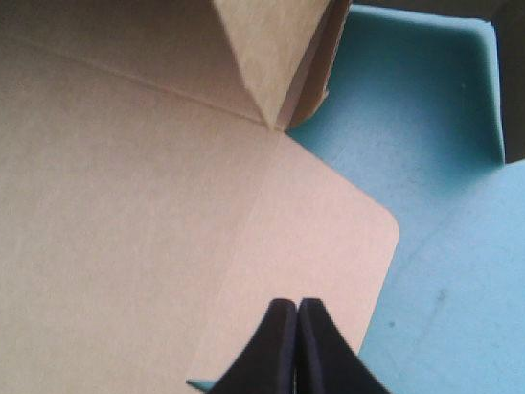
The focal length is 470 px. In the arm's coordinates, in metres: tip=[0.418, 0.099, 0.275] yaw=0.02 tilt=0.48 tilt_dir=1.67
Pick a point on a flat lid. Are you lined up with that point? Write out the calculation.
Flat lid: pixel (129, 191)
Spot straight below the gripper: (303, 291)
Offset right in the picture ~ -0.119 m
Offset up in the picture ~ 0.064 m
Picture right, in the arm's axes = (cos(yaw), sin(yaw)) = (cos(0.02), sin(0.02)) = (1.000, 0.020)
Picture up, in the arm's axes = (-sin(yaw), cos(yaw)) = (-0.020, 1.000)
Move = offset right * picture right + offset up * picture up = -0.119 * (1.000, 0.020) + 0.064 * (-0.020, 1.000) = (-0.120, 0.062) m
Target = tip + move = (0.418, 0.099) + (-0.120, 0.062) = (0.298, 0.161) m
Length of the move = sqrt((-0.120)**2 + 0.062**2) = 0.135 m
Lined up (within 0.02 m)? 0.135 >= 0.02, so no
